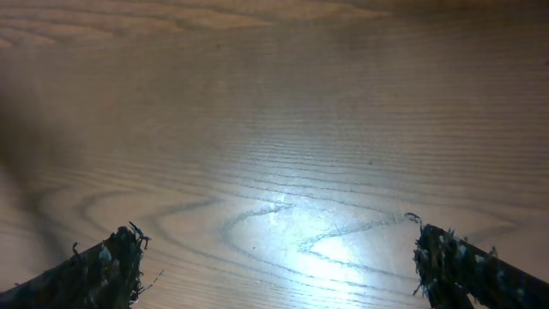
Range to the spot at pixel (291, 283), in mm? Roughly is fine. Return JSON.
=> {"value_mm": 307}
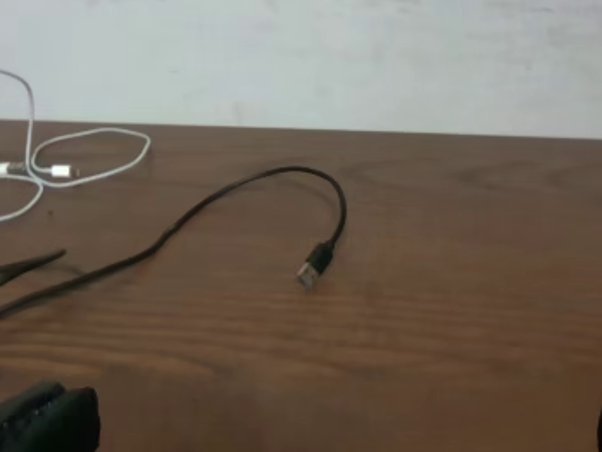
Range to the spot at pixel (295, 420), in mm? Roughly is fine. Return JSON.
=> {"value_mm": 295}
